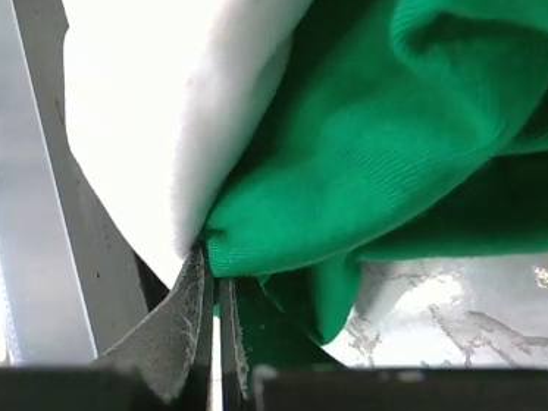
What is the distance between the camera and the spot at pixel column 398, row 81? Answer: Looks like 0.105 m.
What is the distance between the camera and the spot at pixel column 497, row 226? Answer: Looks like 0.127 m.
What is the distance between the camera and the spot at pixel column 326, row 78? Answer: Looks like 0.118 m.
What is the distance between the camera and the spot at pixel column 25, row 297? Answer: Looks like 0.627 m.
What is the distance between the camera and the spot at pixel column 360, row 62? Answer: Looks like 0.112 m.
What is the distance between the camera and the spot at pixel column 484, row 342? Answer: Looks like 0.157 m.
Work out how far the spot at pixel column 484, row 342 is from the spot at pixel column 25, row 297. Answer: That's roughly 0.580 m.
